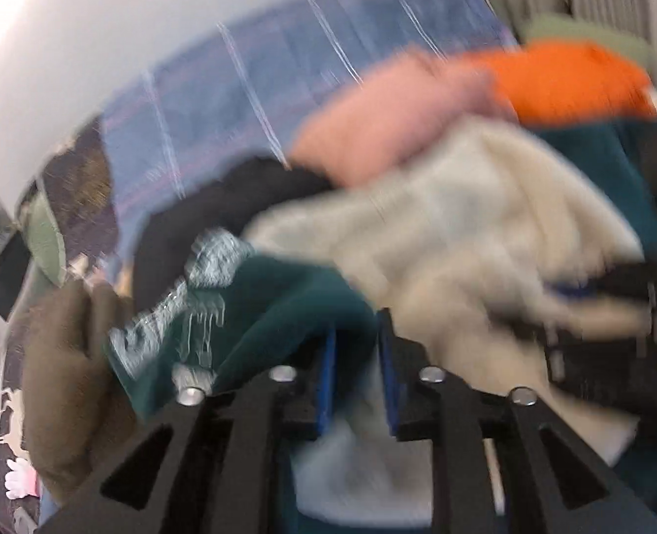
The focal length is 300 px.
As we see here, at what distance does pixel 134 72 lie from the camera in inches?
29.19

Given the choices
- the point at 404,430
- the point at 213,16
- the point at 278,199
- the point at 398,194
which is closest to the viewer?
the point at 404,430

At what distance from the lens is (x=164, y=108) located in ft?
2.502

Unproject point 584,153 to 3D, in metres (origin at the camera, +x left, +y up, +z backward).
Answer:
(-0.247, 0.104, -0.197)

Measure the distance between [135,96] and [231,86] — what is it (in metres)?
0.365

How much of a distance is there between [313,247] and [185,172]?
2.467ft

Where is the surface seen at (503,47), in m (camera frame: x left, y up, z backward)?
(-0.604, 0.764, -0.715)

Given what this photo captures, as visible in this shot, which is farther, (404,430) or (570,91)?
(570,91)

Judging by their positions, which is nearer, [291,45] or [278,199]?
[278,199]

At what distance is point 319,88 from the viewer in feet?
2.551

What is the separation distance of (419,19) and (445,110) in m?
0.846

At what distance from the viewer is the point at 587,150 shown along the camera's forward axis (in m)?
0.195

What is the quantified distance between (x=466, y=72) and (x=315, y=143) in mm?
187

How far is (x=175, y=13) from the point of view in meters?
0.691

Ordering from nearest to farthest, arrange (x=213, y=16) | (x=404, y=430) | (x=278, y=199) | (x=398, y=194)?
(x=404, y=430)
(x=398, y=194)
(x=278, y=199)
(x=213, y=16)

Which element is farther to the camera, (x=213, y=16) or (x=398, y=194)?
(x=213, y=16)

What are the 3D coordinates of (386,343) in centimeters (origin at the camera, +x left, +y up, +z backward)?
(-1.9, -2.6, -9.7)

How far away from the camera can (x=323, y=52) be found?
75.6 cm

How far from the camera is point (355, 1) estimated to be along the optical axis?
711 millimetres

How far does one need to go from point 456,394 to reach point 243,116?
2.973 ft

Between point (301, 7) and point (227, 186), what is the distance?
0.867 metres

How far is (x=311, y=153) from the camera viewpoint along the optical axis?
0.326 metres

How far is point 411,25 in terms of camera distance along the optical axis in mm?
733
